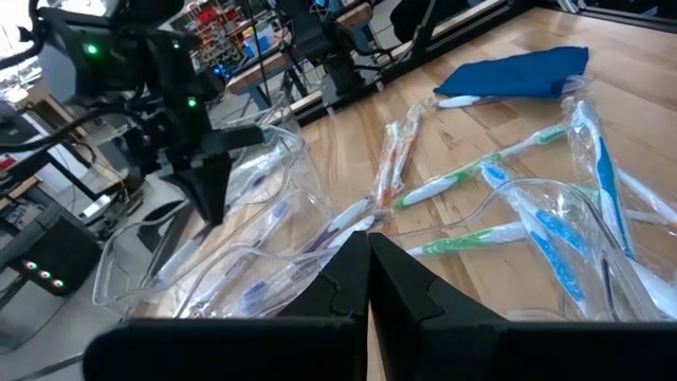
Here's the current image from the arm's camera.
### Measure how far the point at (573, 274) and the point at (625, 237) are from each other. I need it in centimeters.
4.7 centimeters

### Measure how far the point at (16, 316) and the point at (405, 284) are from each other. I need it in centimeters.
420.4 centimeters

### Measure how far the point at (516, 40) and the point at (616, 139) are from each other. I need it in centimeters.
32.6 centimeters

